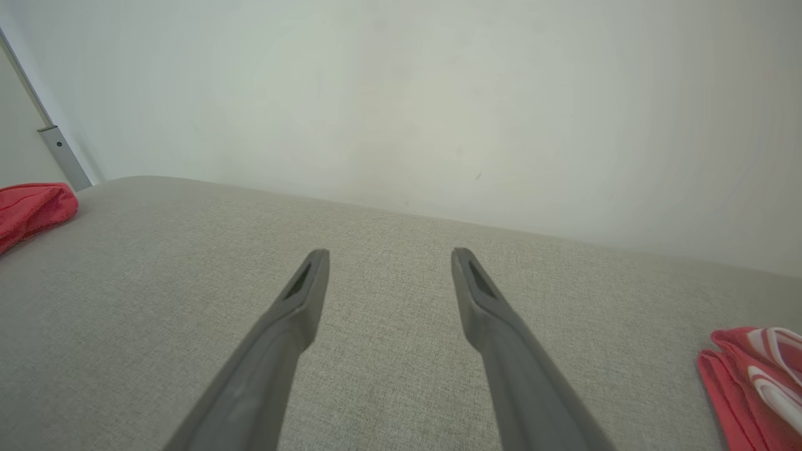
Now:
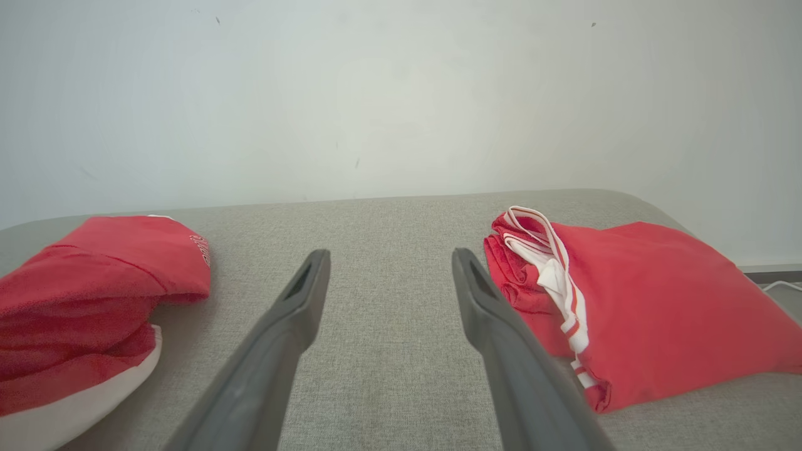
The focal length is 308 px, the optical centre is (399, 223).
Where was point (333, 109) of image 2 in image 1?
[468, 106]
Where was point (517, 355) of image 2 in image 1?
on the gripper
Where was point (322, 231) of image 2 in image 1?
[445, 273]
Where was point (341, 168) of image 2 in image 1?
[460, 177]
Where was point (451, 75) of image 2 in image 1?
[644, 83]
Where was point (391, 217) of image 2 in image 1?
[538, 271]
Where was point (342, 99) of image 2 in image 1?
[484, 96]
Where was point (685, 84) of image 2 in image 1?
out of view
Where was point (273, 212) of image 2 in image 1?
[381, 224]
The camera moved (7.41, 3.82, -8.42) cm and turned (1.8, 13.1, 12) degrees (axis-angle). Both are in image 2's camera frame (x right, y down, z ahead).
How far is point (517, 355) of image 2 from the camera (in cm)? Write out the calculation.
In image 1: it moves with the camera, so can't triangulate
Depth: about 7.0 cm
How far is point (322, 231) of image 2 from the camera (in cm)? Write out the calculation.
In image 1: (445, 273)
Lens distortion: small
With the camera's turn undone = (445, 273) rotated by (-1.8, -13.1, -12) degrees = (385, 279)
Parallax in x = 385 - 322 = 63 px
Pixels from centre = 385 - 399 = -14 px
Depth = (focal length * move right - pixels from centre * move ahead) / parallax = (308 * 7.41 - (-14) * (-8.42)) / 63 = (2282.28 - 117.88) / 63 = 2164.4 / 63 = 34.4 cm
